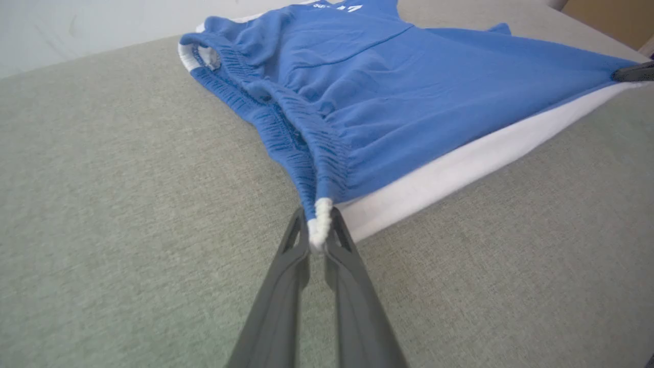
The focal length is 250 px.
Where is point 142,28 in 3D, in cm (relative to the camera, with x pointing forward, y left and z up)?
(35.8, 27.4, 24.9)

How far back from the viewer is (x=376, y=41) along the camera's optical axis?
0.256 meters

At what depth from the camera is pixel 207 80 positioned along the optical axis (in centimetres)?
19.8

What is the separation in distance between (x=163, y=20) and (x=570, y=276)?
0.550 meters

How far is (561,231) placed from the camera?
0.540 ft

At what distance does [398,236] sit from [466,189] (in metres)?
0.064

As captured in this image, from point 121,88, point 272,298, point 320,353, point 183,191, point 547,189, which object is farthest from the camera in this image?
point 121,88

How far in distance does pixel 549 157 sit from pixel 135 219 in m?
0.298

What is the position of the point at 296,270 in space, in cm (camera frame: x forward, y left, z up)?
(7.4, 0.9, -2.2)

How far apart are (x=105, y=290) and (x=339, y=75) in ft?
0.719

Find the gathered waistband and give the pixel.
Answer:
(317, 148)

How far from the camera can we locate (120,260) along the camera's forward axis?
0.128 m

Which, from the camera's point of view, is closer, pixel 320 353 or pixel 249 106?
pixel 320 353

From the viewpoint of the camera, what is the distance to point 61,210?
0.462 ft

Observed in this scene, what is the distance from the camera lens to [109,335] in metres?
0.112

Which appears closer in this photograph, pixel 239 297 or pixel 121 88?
pixel 239 297

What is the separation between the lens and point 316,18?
279 mm

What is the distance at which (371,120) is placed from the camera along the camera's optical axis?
0.625ft
